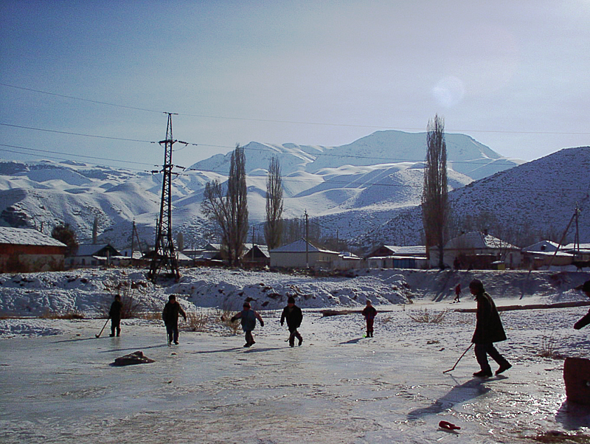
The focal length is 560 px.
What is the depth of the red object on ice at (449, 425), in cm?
641.0
